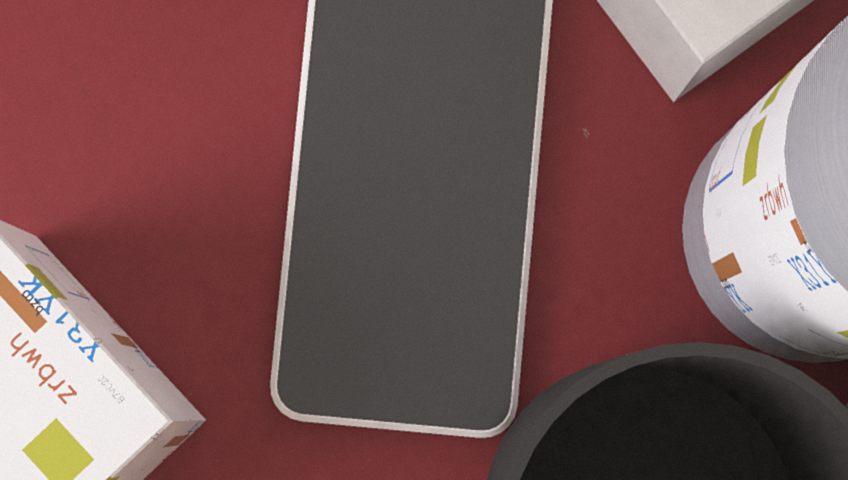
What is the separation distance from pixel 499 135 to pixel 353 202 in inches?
1.82

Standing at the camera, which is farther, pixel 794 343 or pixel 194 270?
pixel 194 270

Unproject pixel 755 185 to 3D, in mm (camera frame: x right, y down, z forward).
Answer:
(74, -12, 395)

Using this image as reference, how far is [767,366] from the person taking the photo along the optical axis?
398mm

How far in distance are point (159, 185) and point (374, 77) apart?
7.0 centimetres

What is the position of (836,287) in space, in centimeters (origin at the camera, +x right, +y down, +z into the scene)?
(8.5, 1.0, 36.3)

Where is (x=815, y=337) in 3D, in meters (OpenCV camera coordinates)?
(0.096, 0.024, 0.431)

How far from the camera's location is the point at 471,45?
20.03 inches

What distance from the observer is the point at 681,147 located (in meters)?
0.514

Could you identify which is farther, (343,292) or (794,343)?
(343,292)

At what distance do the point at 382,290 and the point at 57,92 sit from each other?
0.113 meters

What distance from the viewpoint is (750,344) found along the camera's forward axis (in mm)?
507

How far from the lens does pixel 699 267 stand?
49.1cm

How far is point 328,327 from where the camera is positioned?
0.501 m

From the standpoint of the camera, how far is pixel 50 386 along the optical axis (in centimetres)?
44.2

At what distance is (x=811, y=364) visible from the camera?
0.507 metres

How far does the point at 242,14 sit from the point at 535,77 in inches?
3.48

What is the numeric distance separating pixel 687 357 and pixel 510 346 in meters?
0.096

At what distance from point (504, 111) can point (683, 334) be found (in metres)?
0.082

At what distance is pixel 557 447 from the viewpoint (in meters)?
0.502

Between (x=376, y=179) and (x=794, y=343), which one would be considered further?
(x=376, y=179)
